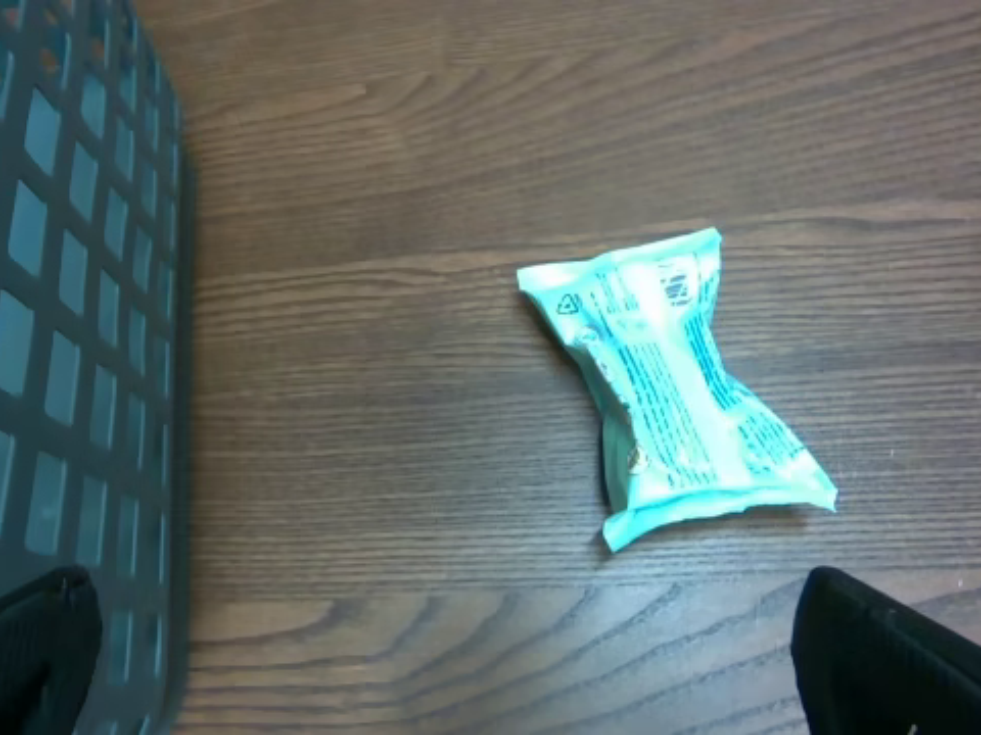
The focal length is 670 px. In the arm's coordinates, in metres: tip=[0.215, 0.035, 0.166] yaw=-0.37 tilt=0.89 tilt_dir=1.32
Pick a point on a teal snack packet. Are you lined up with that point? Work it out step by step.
Teal snack packet: pixel (706, 458)
Spot straight below the gripper: (496, 644)
Error right in the image ~ 0.078 m
Error up in the image ~ 0.060 m
Image right, in the arm's axes = (cos(yaw), sin(yaw)) = (cos(-0.37), sin(-0.37)) = (0.932, -0.362)
Image up, in the arm's axes = (-sin(yaw), cos(yaw)) = (0.362, 0.932)
Move = error right * image right + error up * image up = 0.078 * (0.932, -0.362) + 0.060 * (0.362, 0.932) = (0.094, 0.028) m
Target = tip + move = (0.215, 0.035) + (0.094, 0.028) = (0.309, 0.063) m
Length of the move = sqrt(0.094**2 + 0.028**2) = 0.098 m
Lined up (within 0.02 m)? 0.098 >= 0.02, so no
